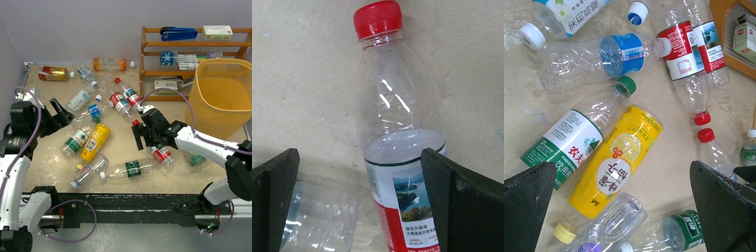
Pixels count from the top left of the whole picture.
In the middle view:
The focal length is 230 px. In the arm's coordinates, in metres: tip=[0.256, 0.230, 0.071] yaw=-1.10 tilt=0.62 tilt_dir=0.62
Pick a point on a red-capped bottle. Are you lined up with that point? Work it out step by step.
Red-capped bottle: at (400, 131)
Spot straight below the gripper: (362, 143)
Offset right in the picture ≈ 0.027 m
Offset up in the picture ≈ 0.013 m
Picture right, in the arm's axes = (cos(yaw), sin(yaw)) = (cos(-1.10), sin(-1.10)) = (0.454, -0.891)
Picture up, in the arm's axes = (-sin(yaw), cos(yaw)) = (0.891, 0.454)
Move = offset right × picture right + offset up × picture up = 0.027 × (0.454, -0.891) + 0.013 × (0.891, 0.454) = (0.024, -0.018) m
Goal = tip + move = (0.256, 0.230) + (0.024, -0.018) = (0.280, 0.212) m
Length of the move = √(0.024² + (-0.018)²) = 0.030 m
Lined up (within 0.02 m)? 0.030 ≥ 0.02, so no
